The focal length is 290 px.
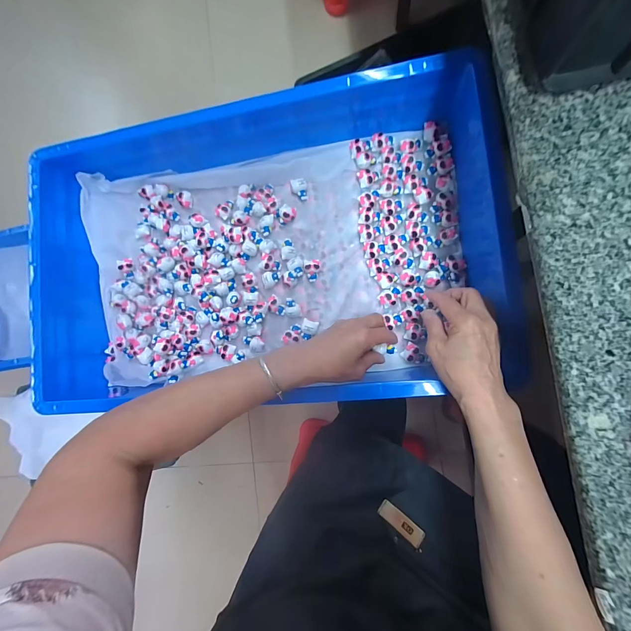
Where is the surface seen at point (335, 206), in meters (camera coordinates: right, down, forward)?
(0.032, -0.174, 0.470)

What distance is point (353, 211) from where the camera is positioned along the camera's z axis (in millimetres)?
466

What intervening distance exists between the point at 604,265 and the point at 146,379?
1.820 feet

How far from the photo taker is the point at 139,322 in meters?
0.481

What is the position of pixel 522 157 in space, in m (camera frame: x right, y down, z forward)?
(0.167, -0.128, 0.238)

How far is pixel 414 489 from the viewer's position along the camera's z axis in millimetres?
396

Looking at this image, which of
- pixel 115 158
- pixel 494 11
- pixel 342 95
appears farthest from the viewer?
pixel 115 158

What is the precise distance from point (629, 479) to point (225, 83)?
159.5cm

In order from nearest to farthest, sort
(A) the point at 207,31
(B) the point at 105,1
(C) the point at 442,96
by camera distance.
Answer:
(C) the point at 442,96 → (A) the point at 207,31 → (B) the point at 105,1

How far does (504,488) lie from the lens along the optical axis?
0.249 metres

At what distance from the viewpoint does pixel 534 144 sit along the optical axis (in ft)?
0.768

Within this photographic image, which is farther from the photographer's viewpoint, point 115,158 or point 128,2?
point 128,2

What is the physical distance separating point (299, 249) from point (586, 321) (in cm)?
36.3

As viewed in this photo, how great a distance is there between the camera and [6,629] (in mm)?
145

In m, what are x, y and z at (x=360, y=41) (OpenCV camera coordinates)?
(0.161, -0.990, 1.062)

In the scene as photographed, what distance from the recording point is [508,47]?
0.800 feet

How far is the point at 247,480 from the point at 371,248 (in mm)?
919

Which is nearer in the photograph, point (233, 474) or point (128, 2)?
point (233, 474)

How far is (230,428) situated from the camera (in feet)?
3.278

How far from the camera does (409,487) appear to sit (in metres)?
0.400

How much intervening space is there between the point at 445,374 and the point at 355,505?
0.242 metres

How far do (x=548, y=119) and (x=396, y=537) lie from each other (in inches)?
18.67

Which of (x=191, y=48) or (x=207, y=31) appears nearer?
(x=207, y=31)
